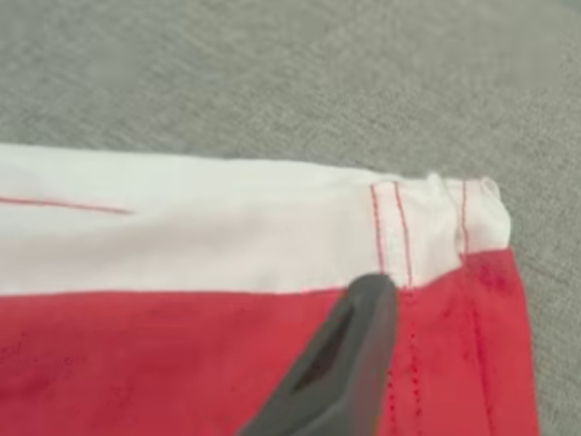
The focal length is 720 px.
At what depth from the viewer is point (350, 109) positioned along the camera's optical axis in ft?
0.643

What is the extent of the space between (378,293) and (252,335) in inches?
1.93

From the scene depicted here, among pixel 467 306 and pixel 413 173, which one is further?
pixel 413 173

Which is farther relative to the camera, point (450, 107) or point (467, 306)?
point (450, 107)

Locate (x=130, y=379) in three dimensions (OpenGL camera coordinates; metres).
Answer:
(-0.027, -0.029, -0.142)

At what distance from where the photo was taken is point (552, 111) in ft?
0.651

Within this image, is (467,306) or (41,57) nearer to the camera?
(467,306)

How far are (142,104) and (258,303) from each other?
0.236 feet

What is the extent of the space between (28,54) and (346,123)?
0.265 feet

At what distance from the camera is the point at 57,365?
14.2 cm

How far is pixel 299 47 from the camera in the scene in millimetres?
211

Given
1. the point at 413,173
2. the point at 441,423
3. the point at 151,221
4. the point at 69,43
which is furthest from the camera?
the point at 69,43

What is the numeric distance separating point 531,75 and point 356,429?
0.504 feet

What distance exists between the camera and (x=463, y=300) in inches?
5.89

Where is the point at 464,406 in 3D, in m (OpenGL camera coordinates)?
(0.033, -0.037, -0.137)

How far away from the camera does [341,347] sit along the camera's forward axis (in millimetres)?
94

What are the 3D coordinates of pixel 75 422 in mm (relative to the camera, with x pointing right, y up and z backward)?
(-35, -35, -138)

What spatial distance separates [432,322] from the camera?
146 mm

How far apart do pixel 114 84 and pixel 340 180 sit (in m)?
0.066

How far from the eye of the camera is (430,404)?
136 mm

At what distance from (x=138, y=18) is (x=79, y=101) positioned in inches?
1.33

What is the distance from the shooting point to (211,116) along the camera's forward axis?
0.194 meters

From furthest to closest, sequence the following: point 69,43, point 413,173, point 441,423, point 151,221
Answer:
point 69,43 → point 413,173 → point 151,221 → point 441,423
